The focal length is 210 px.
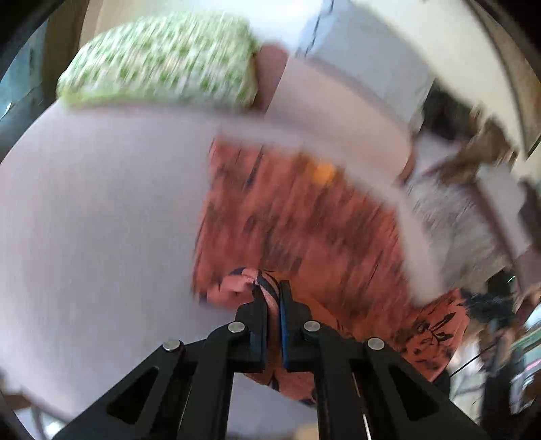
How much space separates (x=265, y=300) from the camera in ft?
0.335

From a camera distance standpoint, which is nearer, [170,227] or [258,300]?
[258,300]

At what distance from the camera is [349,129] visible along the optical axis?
1.950 feet

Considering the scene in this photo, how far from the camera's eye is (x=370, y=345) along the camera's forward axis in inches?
2.52

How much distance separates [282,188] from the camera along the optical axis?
13.53 inches

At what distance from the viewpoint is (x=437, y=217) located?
0.650 m

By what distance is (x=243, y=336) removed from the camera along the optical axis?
7.5cm

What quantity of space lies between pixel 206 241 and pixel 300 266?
0.129 metres

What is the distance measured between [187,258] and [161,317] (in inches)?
3.04

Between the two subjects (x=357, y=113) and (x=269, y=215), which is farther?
(x=357, y=113)

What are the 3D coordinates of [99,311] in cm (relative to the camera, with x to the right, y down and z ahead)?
(-17.6, 8.1, 14.9)

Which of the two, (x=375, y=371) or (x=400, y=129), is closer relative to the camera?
(x=375, y=371)

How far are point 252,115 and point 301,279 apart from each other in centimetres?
44.6

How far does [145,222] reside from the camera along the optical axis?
22.5 cm

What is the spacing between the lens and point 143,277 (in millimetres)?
192

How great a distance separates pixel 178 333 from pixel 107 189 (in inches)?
8.34

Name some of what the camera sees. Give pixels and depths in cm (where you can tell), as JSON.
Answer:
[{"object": "striped grey cloth", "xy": [455, 209]}, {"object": "pale quilted bed", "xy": [95, 209], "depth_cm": 19.7}]

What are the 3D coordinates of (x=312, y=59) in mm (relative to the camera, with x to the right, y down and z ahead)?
(137, -560, 490)
